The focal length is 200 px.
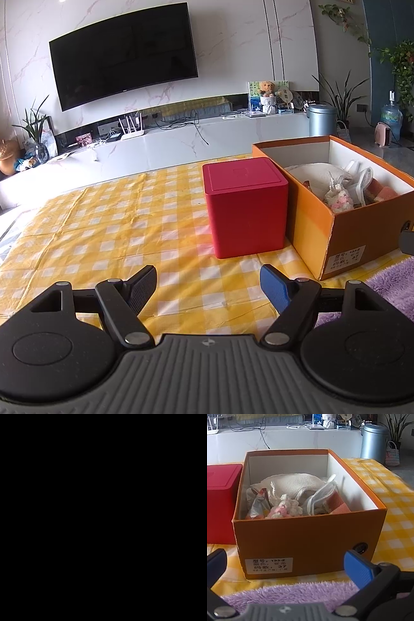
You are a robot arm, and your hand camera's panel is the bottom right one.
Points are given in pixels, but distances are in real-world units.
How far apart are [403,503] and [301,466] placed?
288mm

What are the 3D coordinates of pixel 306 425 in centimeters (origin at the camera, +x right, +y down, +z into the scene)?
(-2.7, -89.3, 187.9)

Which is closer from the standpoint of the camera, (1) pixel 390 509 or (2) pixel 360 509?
(2) pixel 360 509

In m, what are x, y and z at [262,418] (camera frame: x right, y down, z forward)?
(-0.467, -0.992, 1.854)

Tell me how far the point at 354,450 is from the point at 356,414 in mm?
414

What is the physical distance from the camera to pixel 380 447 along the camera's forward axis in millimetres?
1753

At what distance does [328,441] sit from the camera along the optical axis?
1.86 meters

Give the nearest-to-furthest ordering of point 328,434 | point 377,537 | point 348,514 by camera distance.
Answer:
point 348,514 → point 377,537 → point 328,434

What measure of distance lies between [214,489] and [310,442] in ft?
5.50

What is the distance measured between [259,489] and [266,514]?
9.1 centimetres

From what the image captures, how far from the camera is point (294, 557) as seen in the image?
283 millimetres

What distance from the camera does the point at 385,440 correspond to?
1725 mm

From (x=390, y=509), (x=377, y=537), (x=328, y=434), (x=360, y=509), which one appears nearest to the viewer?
(x=377, y=537)

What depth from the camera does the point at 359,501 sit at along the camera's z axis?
1.159ft

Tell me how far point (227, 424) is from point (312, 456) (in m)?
1.72

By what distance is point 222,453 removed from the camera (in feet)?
5.63

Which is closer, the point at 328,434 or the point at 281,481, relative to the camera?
the point at 281,481

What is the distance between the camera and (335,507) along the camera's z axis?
1.076 ft

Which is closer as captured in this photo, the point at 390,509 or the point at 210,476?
the point at 210,476

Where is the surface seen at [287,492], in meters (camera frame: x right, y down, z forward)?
(-0.040, -0.043, 0.360)

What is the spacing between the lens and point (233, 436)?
5.426 feet

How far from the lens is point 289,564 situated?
289mm

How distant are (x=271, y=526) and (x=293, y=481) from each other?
0.16m
